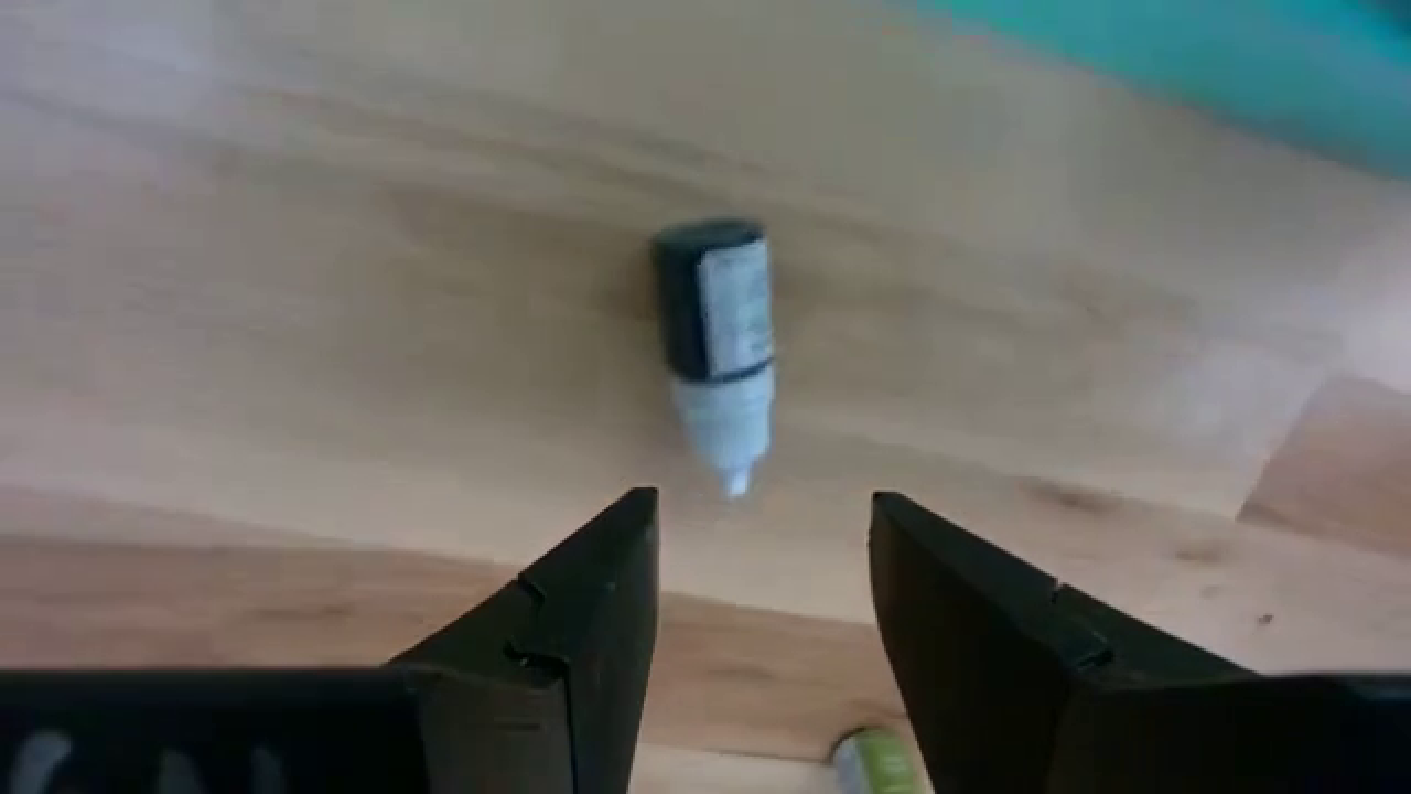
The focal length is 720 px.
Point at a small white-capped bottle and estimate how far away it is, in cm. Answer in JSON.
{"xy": [708, 252], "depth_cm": 10.6}
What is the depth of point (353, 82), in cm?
10.7
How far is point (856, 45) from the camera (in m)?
0.113
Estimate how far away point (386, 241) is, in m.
0.116
